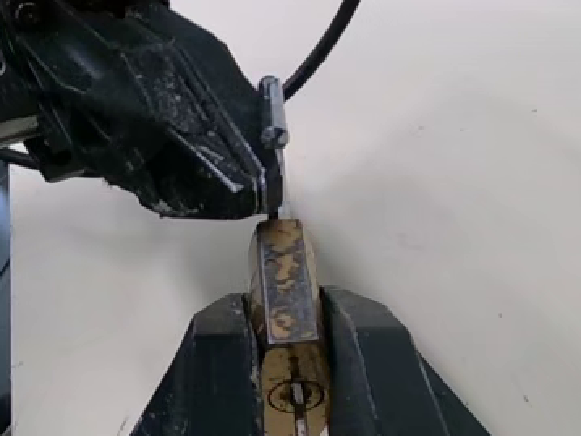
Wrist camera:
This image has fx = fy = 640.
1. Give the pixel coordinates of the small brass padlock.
(285, 289)
